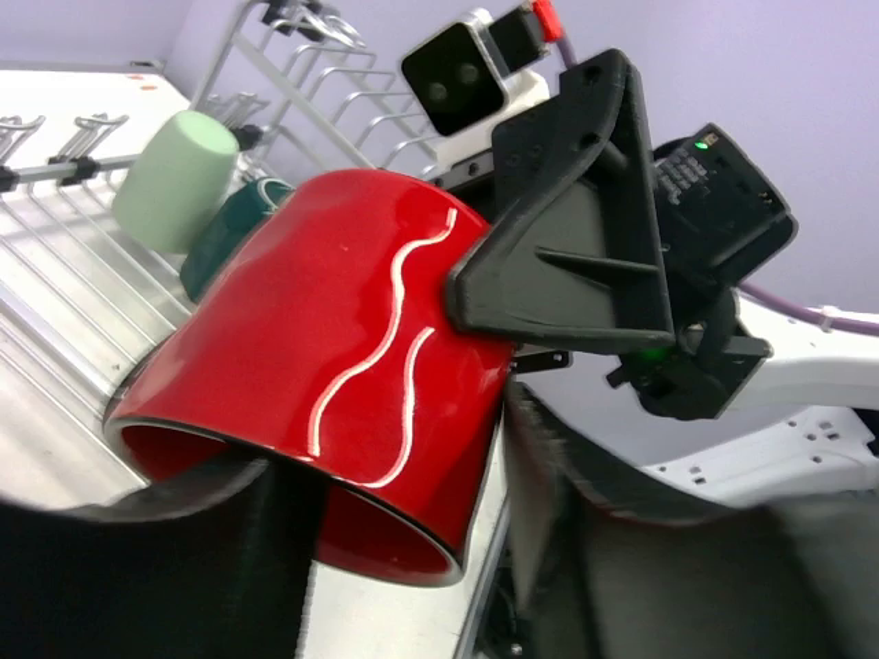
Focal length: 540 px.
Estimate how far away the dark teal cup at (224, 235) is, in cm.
46.3
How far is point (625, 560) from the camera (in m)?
0.049
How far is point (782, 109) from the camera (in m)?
0.567
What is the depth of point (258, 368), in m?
0.104
